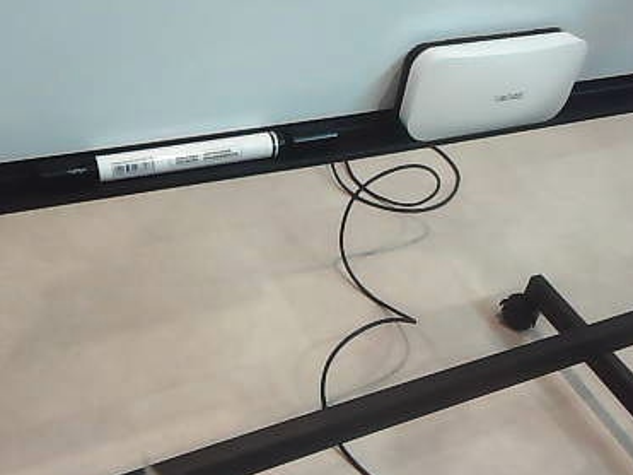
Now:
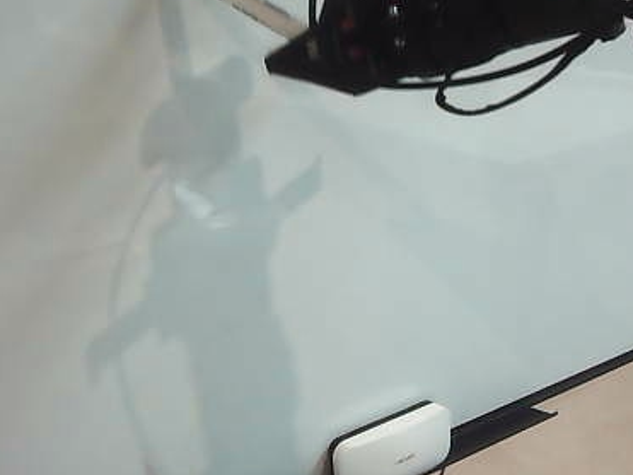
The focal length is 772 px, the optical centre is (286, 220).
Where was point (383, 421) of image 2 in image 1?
[492, 37]
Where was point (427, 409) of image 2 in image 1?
[556, 36]
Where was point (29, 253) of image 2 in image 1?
out of view
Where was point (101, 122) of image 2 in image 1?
out of view
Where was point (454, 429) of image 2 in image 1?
[577, 84]
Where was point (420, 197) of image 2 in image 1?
out of view
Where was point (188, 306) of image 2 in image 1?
out of view
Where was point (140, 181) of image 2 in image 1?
out of view
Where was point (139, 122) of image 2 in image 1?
out of view
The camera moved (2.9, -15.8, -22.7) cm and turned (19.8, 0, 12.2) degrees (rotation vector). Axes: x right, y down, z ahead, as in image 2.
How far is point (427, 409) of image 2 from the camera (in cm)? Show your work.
Match in image 1: (556, 36)
Lens distortion: small
Without the rotation = (556, 36) rotated by (-19.8, 0, -12.2) degrees = (532, 253)
Parallax in y = 253 - 409 = -156 px
Pixels from centre = 253 - 220 = 33 px
Depth = (focal length · move down - pixels from centre · move ahead) / parallax = (772 · (-15.8) - 33 · (-22.7)) / (-156) = (-12197.6 - (-749.1)) / (-156) = -11448.5 / (-156) = 73.4 cm
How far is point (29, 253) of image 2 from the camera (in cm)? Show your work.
Match in image 1: out of view, so can't triangulate
Depth by eye ≈ 52.8 cm
